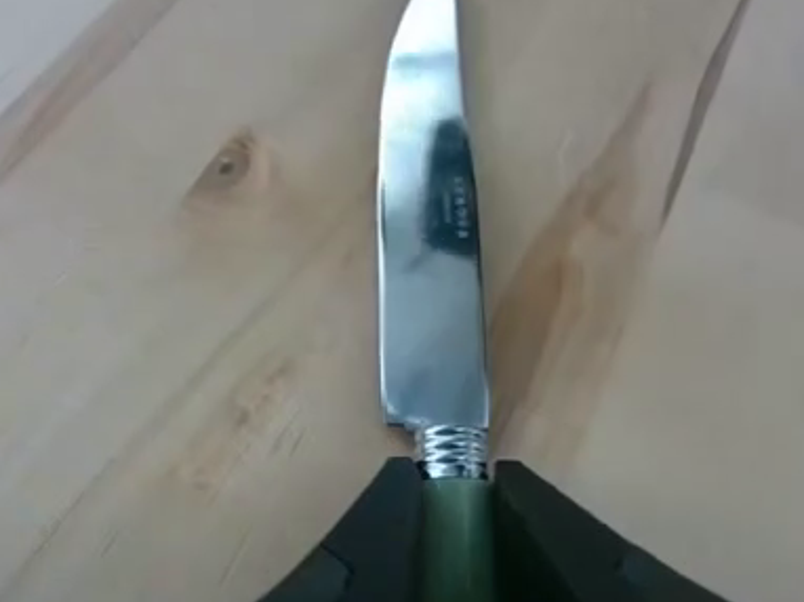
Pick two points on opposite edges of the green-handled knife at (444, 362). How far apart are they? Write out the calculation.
Physical span ≈ 1.4 cm
Edge pixels: (382, 366), (485, 361)
Span in pixels = √((485 - 382)² + (366 - 361)²) = 103 px
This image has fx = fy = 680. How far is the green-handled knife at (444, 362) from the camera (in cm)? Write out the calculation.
Depth = focal length · physical span / span in pixels = 680 · 1.4 / 103 = 9.2 cm
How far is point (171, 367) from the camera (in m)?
0.101
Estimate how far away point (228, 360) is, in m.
0.101
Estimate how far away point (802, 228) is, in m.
0.113
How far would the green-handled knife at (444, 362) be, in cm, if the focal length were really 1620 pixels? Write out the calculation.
Depth = focal length · physical span / span in pixels = 1620 · 1.4 / 103 = 22.0 cm
